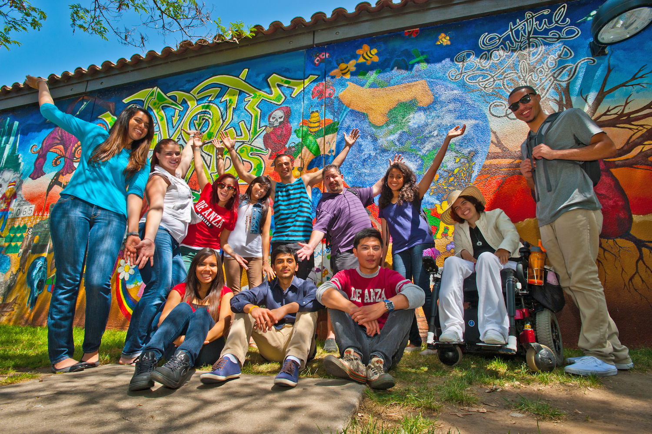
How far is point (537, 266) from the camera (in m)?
2.777
